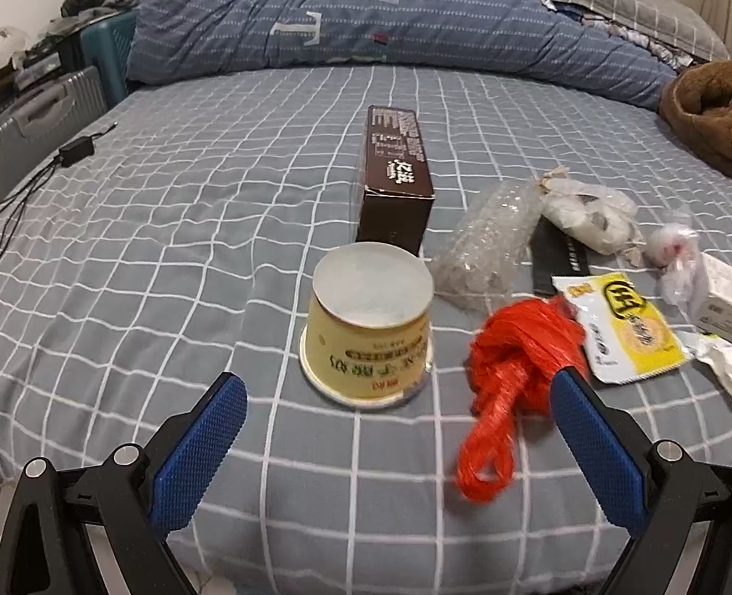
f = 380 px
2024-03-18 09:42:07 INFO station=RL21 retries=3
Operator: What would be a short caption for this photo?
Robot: Gripper facing assorted items on a bed
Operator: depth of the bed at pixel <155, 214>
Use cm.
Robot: approx. 36.8 centimetres
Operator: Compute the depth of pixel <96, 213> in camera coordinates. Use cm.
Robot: approx. 37.7 centimetres
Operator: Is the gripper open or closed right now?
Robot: The gripper is open.
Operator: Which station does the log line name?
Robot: RL21
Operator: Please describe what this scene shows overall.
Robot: Various small items are spread out on a bed with a grey, white-checked sheet, including a tub, a box, a red plastic bag and some clear packaging. Bedding lies at the far end, and suitcases and a cable can be seen on the left. Two gripper fingers with blue pads reach in from the bottom of the view.
